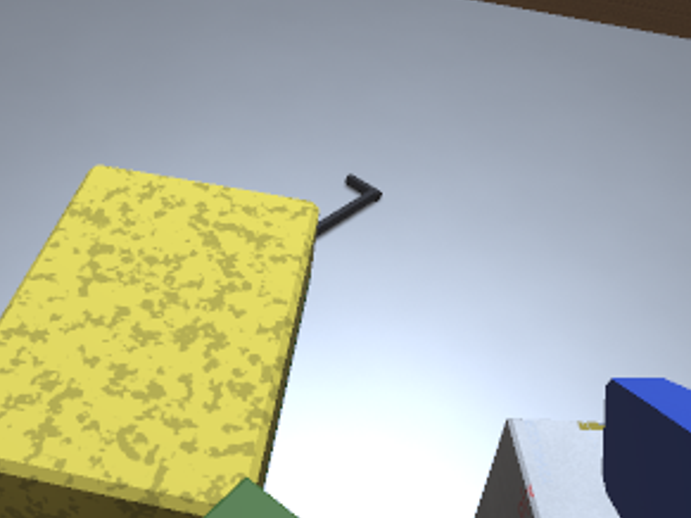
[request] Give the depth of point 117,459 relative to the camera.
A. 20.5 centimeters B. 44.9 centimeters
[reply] A.
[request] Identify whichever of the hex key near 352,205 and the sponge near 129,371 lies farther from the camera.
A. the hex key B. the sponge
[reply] A.
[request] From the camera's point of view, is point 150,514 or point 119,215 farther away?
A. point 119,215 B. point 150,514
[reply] A.
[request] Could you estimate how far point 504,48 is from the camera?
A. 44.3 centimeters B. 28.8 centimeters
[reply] A.
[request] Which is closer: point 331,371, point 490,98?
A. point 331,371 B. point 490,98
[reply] A.
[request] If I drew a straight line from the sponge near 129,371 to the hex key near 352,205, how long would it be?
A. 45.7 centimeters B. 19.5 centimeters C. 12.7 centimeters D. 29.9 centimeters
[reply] C.
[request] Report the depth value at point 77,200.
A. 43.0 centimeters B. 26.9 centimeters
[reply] B.
